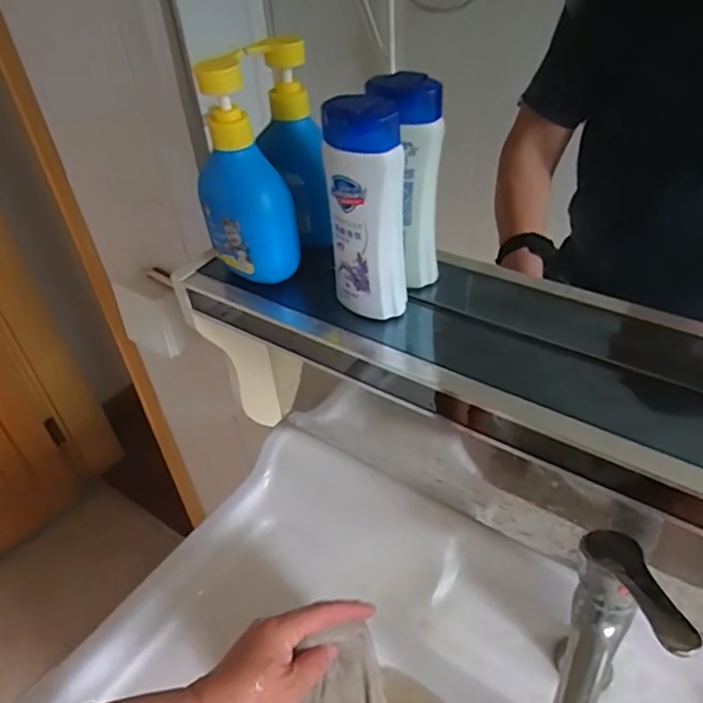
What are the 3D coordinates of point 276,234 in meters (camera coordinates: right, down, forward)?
(-0.060, -0.094, 0.473)

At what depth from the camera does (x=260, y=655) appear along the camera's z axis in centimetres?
42.6

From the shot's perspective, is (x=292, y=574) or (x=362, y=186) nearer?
(x=362, y=186)

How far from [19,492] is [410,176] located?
1537 millimetres

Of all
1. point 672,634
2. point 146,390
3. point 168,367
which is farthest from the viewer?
point 146,390

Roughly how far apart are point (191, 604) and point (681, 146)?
86.5 cm

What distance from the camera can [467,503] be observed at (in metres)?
0.604

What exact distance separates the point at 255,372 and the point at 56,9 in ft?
1.947

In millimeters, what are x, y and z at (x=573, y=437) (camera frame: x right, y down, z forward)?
(134, 52, 357)

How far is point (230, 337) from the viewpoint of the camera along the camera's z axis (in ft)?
2.010

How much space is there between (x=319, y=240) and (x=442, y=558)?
34.9 centimetres

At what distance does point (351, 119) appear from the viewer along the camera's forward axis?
36.0cm

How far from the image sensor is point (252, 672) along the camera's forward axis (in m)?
0.417

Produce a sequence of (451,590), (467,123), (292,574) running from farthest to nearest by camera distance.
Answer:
(467,123) → (292,574) → (451,590)

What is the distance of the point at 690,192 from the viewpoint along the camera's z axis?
2.811ft

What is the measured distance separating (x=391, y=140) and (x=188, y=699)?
15.76 inches

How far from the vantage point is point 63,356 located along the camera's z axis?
1558 mm

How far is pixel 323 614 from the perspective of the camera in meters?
0.467

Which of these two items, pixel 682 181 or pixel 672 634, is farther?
pixel 682 181

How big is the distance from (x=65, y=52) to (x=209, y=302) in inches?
25.70

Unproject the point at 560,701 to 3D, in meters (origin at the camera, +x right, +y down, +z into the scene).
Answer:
(0.153, 0.256, 0.430)

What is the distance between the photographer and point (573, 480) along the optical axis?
769 millimetres

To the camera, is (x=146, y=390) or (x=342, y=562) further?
(x=146, y=390)
